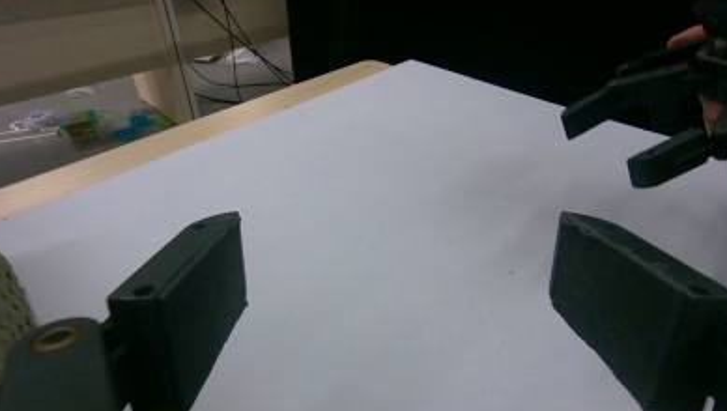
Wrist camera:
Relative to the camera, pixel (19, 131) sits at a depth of 174.4 cm.
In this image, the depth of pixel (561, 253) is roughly 9.4 cm.
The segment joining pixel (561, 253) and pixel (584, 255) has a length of 0.8 cm.
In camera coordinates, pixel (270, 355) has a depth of 25.8 cm.
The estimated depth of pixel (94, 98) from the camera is 194.4 cm.
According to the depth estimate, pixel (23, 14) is 119.7 cm from the camera.
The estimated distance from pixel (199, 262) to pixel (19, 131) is 224.2 cm.
